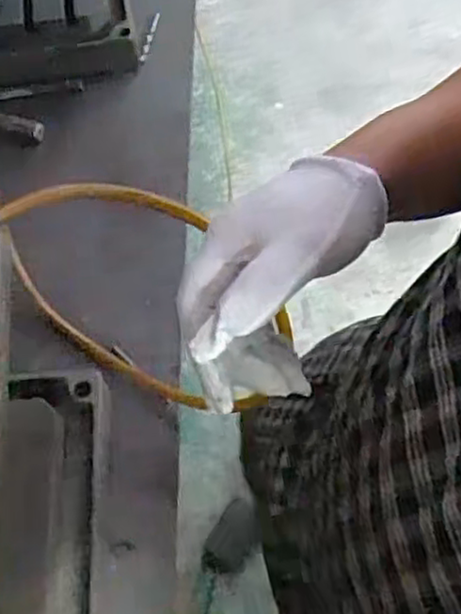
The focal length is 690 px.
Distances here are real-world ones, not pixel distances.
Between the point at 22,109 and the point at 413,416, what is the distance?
734 mm

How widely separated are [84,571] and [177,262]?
330 millimetres

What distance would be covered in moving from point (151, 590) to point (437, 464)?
410mm

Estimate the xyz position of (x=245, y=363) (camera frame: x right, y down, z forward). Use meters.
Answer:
(0.006, 0.024, 0.349)

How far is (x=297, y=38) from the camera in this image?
1.873 metres

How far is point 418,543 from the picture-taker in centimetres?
31.9

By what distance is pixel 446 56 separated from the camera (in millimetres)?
1912

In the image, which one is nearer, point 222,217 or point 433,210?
point 222,217

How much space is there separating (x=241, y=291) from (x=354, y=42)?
1762 mm

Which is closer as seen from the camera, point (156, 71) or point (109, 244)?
point (109, 244)

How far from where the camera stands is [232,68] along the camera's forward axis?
5.871ft

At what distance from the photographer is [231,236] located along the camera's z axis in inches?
13.36

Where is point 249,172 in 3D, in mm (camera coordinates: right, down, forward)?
(46, -333, 1648)

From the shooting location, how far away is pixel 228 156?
1673 millimetres

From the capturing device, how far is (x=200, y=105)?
5.648ft

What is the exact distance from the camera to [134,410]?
2.231ft

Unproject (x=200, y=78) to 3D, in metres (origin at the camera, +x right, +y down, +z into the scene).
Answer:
(-0.078, -0.610, 1.745)

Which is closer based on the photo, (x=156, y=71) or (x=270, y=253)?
(x=270, y=253)

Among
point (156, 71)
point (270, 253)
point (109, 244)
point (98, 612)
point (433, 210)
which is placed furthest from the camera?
point (156, 71)

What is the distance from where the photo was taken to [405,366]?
34.4cm

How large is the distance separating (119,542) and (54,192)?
0.336 meters

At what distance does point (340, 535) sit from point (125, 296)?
463mm

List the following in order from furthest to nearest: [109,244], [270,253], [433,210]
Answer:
[109,244], [433,210], [270,253]
